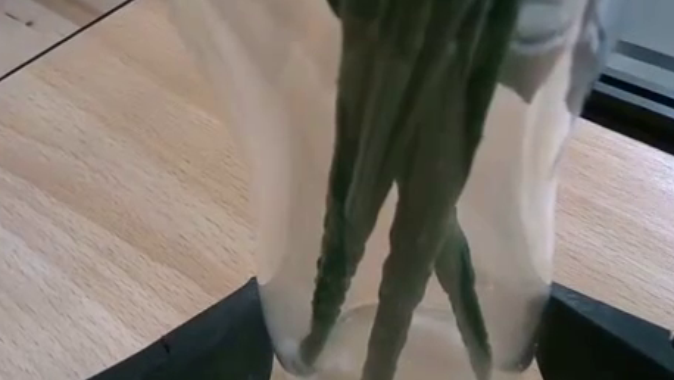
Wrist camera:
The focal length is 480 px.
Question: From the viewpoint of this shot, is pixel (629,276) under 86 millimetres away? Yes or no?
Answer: No.

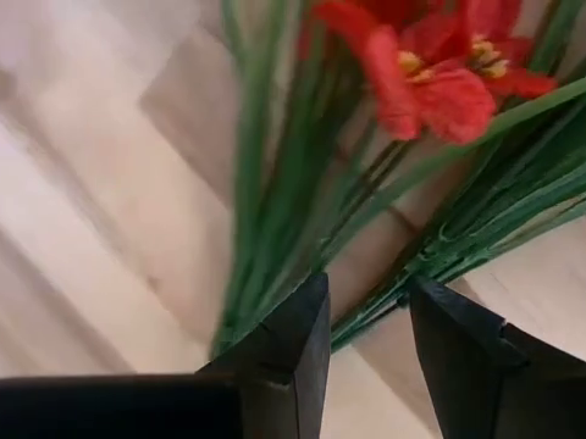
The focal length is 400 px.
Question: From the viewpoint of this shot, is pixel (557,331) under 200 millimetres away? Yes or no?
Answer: Yes.

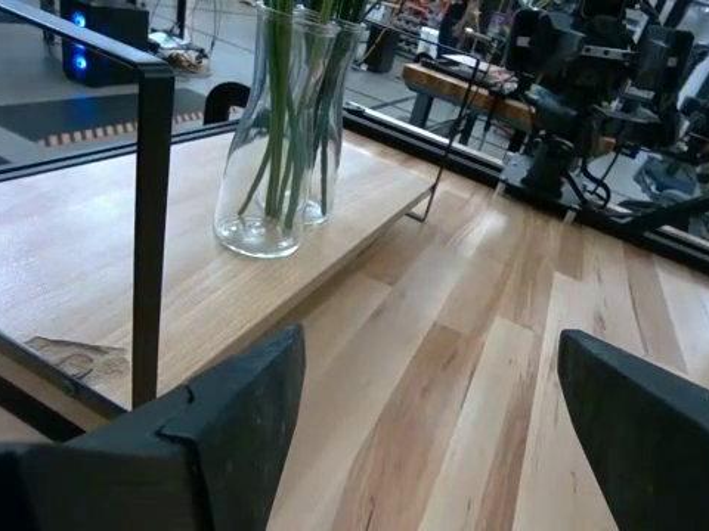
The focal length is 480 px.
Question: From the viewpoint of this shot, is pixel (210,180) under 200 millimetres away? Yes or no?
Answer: No.

